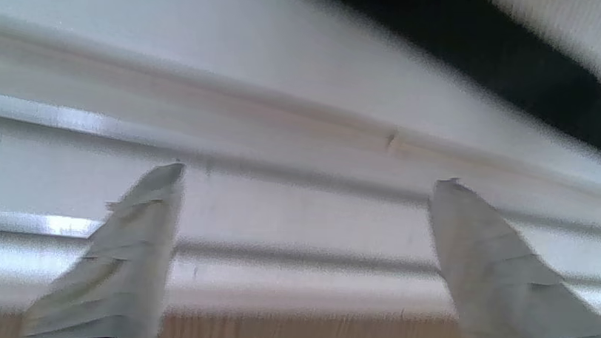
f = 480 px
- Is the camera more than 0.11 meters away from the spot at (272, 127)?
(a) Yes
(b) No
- a
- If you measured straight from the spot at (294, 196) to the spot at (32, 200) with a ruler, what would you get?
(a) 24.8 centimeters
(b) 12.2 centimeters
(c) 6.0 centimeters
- b
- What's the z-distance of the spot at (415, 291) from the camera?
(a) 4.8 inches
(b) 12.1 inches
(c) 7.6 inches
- b
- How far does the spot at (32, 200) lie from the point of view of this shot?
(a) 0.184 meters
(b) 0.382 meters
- a
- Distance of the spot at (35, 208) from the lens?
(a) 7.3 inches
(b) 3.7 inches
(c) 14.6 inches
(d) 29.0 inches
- a
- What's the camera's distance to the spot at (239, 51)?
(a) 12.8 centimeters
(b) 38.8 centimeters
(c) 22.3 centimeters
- c
